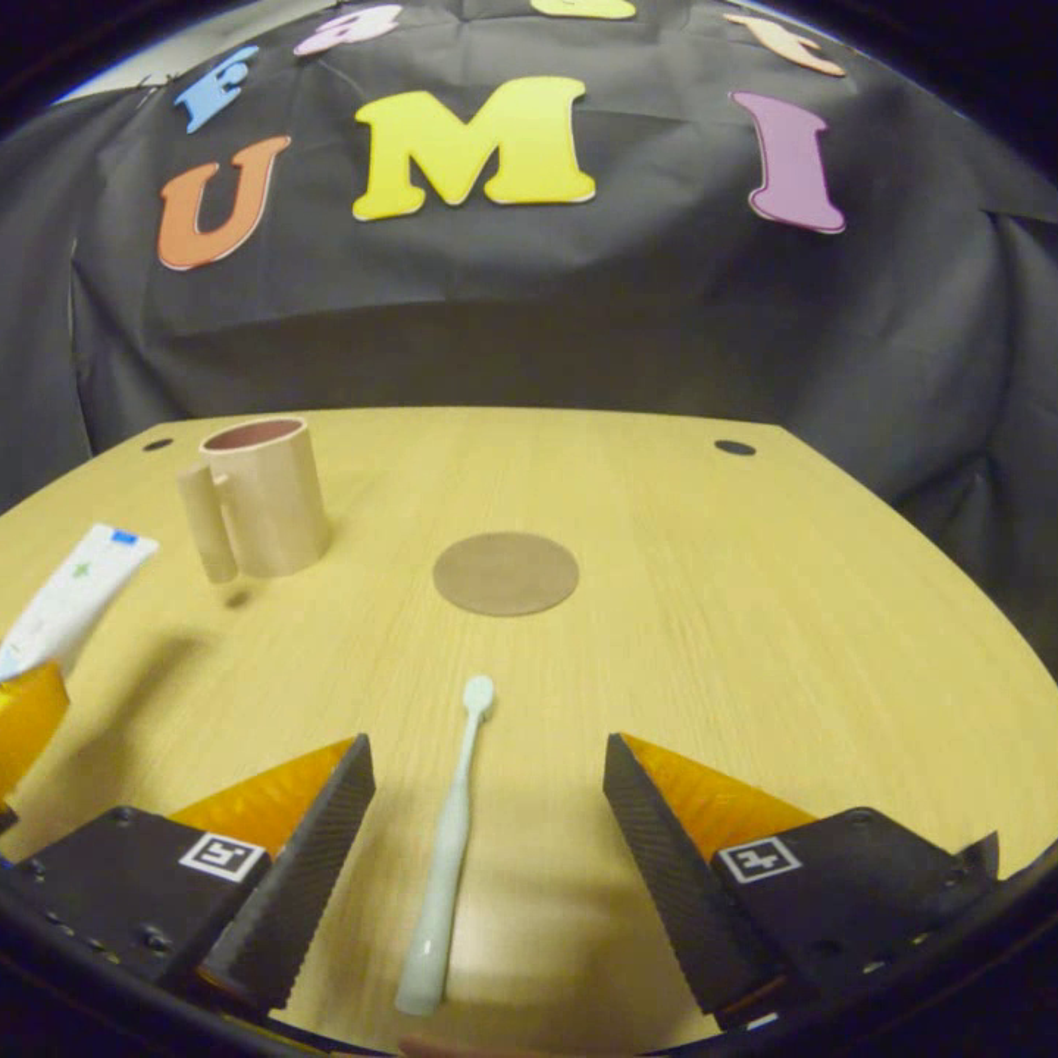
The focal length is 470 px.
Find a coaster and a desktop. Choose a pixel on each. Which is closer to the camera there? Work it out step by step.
Coaster: pixel (506, 572), depth ≈ 31.4 cm
Desktop: pixel (801, 616), depth ≈ 25.9 cm
Compare the depths: 25.9 < 31.4
Closer: desktop
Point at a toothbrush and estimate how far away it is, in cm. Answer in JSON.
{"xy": [450, 844], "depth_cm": 14.4}
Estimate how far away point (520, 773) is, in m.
0.18
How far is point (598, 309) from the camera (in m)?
0.57
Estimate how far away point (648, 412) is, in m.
0.65
